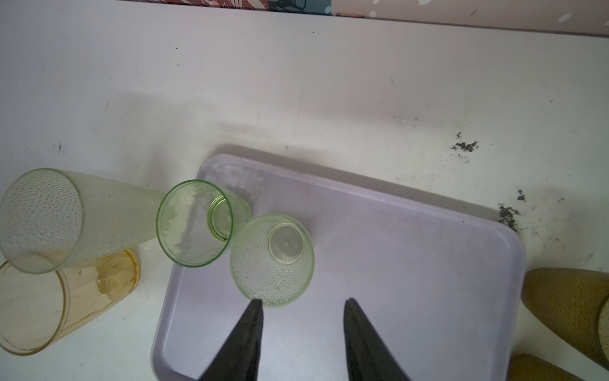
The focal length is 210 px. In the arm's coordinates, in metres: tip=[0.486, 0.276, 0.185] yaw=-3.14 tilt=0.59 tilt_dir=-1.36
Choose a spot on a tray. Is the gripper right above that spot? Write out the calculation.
Tray: pixel (428, 265)
Where the gripper would land: (320, 248)
Gap right in the image ≈ 0.122 m
Gap up in the image ≈ -0.016 m
Image right, in the arm's axes = (cos(yaw), sin(yaw)) = (cos(-3.14), sin(-3.14)) = (-1.000, -0.002)
Image up, in the arm's axes = (-sin(yaw), cos(yaw)) = (0.002, -1.000)
Move = gap right × image right + gap up × image up = 0.122 × (-1.000, -0.002) + (-0.016) × (0.002, -1.000) = (-0.122, 0.016) m
New position = tip + move = (0.486, 0.276) + (-0.122, 0.016) = (0.364, 0.292) m
Distance to move = √((-0.122)² + 0.016²) = 0.123 m
Lined up (within 0.02 m)? 0.123 ≥ 0.02, so no
